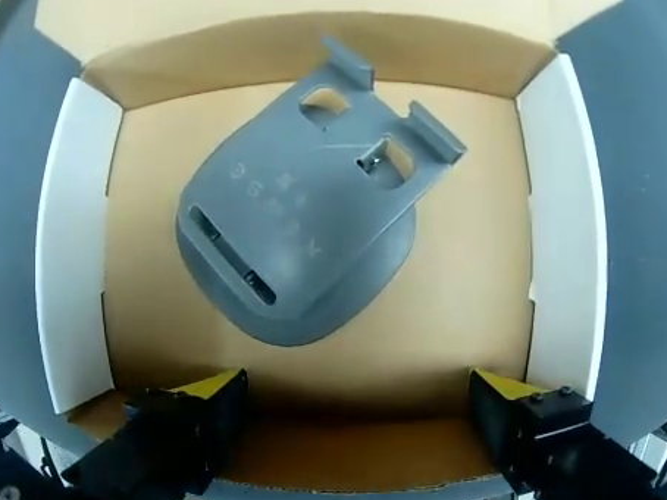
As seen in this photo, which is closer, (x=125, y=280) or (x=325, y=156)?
(x=325, y=156)

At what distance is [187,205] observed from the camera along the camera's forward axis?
10.3 centimetres

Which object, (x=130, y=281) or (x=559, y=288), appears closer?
(x=559, y=288)

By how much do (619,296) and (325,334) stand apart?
0.15 m

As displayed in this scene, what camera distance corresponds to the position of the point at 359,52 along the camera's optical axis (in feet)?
0.33

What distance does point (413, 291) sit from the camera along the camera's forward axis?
114 millimetres

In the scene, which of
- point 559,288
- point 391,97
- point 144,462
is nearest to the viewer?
point 144,462

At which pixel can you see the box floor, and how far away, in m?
[460, 303], 0.114 m

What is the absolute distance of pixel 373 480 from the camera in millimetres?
72

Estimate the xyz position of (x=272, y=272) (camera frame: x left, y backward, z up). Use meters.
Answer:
(0.021, -0.105, -0.008)

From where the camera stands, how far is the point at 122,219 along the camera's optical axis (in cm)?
12.5

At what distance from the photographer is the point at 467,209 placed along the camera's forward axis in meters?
0.12

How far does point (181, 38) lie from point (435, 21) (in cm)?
9.3

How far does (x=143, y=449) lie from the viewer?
5.2 cm

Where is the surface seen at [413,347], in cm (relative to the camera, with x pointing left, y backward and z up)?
(-3.1, -11.2, -3.8)

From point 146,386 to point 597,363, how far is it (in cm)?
19.1

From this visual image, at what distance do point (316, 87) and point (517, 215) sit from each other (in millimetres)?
96

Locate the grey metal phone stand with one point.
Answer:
(301,222)

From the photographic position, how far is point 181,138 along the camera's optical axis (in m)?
0.12
